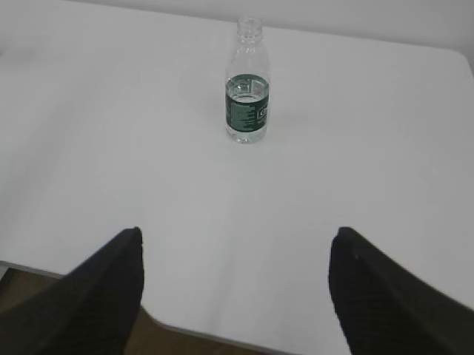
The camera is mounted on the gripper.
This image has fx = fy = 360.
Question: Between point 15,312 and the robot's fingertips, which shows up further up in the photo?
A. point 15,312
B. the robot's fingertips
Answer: B

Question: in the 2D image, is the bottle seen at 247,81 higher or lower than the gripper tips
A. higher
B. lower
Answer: A

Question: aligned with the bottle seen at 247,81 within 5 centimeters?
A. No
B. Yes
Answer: B

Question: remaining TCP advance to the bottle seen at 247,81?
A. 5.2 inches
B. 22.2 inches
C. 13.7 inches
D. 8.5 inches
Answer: C

